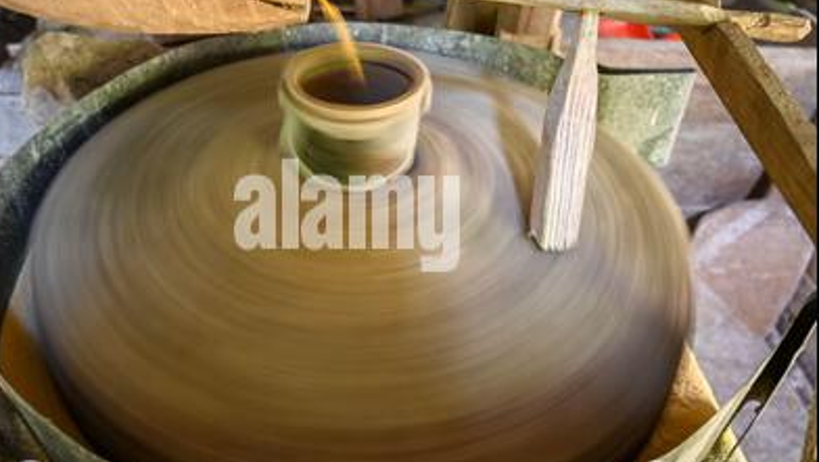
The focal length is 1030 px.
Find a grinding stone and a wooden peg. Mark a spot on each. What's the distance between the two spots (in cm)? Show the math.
Grinding stone: pixel (356, 325), depth ≈ 124.2 cm
Wooden peg: pixel (569, 134), depth ≈ 127.1 cm
Offset across the image ≈ 35.0 cm
Depth offset = 127.1 − 124.2 = 2.9 cm
Straight-line distance = √(offset across the image² + depth offset²) = √(35.0² + 2.9²) = 35.1 cm
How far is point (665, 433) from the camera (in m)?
1.290
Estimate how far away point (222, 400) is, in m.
1.195
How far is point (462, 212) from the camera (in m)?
1.344
